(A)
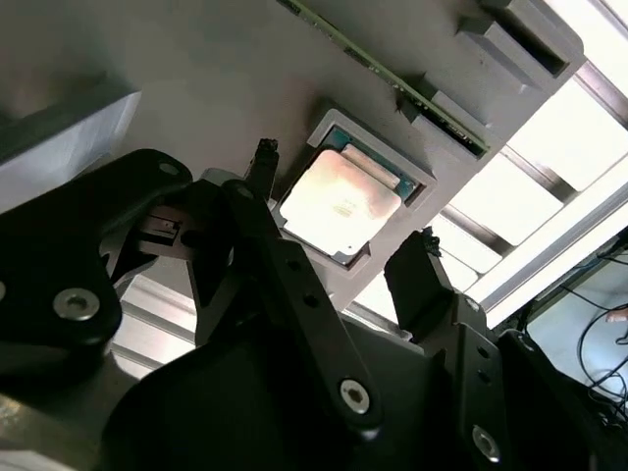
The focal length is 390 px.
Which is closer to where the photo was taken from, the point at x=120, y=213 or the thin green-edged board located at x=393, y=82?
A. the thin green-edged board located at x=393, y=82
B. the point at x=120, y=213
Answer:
B
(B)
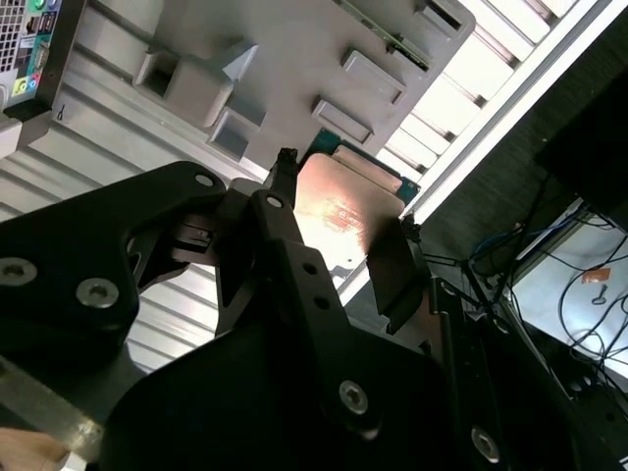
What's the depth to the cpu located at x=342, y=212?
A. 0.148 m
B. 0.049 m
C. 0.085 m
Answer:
A
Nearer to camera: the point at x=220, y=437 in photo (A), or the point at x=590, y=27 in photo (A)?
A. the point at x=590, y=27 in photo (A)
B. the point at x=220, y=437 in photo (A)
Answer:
B
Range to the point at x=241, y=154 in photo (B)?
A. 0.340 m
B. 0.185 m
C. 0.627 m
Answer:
A
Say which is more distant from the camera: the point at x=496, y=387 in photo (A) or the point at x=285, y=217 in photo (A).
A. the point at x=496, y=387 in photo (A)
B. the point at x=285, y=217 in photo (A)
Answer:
B
